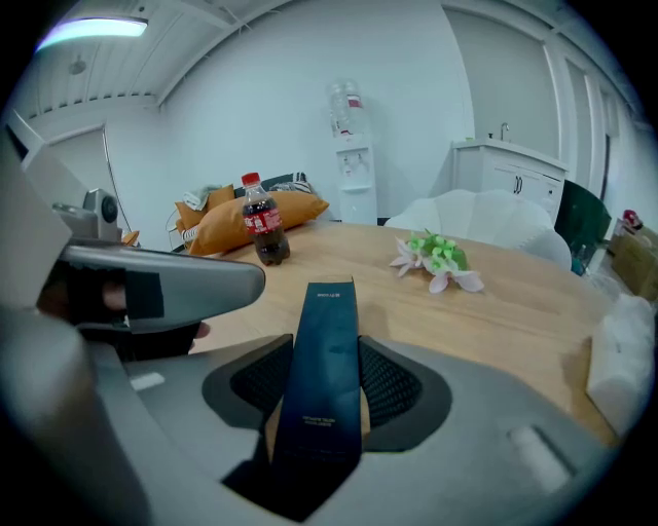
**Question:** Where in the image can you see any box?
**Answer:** column 323, row 390

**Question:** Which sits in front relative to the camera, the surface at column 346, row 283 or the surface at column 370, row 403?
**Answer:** The surface at column 370, row 403.

